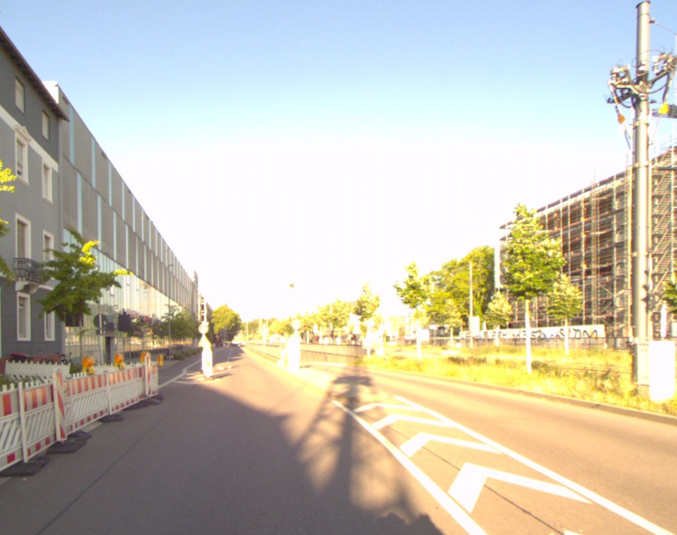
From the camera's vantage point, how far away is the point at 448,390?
51.8 feet

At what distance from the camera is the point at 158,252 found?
65705 millimetres

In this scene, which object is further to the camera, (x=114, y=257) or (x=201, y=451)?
(x=114, y=257)

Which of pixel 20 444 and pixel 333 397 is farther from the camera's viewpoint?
pixel 333 397

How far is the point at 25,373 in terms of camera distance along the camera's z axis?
43.2 ft

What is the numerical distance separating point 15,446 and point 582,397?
1173 cm

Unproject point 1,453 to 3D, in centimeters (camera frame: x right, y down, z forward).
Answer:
(-394, 212, 489)

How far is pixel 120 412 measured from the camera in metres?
9.98

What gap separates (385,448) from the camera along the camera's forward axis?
24.1 ft

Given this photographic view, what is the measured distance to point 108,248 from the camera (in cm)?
3874

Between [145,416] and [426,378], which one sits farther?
[426,378]

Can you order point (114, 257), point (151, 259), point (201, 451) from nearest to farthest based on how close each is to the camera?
point (201, 451), point (114, 257), point (151, 259)

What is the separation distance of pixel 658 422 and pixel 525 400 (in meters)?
4.17

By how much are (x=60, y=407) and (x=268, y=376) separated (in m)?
17.3

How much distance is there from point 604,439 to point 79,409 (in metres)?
8.73

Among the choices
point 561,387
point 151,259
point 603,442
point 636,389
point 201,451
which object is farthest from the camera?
point 151,259

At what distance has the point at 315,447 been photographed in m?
7.39

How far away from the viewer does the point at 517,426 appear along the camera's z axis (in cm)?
918

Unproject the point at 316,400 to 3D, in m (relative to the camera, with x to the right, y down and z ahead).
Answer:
(-0.66, 3.67, 13.27)

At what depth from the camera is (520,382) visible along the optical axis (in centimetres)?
1593

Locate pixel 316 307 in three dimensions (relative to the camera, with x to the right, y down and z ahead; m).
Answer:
(-2.87, 4.66, 57.73)

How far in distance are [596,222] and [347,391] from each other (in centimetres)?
6486

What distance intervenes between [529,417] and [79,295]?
632 inches
